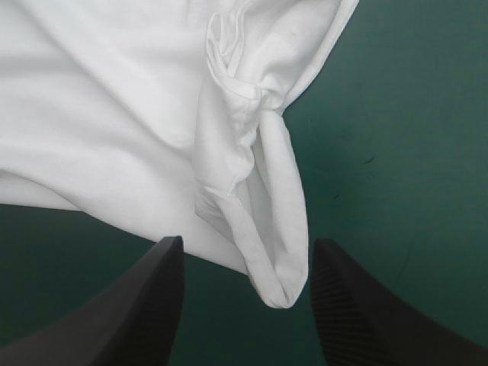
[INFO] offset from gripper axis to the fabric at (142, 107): Left: 72mm, then up: 18mm
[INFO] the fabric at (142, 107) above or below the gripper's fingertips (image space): Above
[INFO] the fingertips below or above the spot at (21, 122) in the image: Below
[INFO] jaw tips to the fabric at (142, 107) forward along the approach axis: 157mm
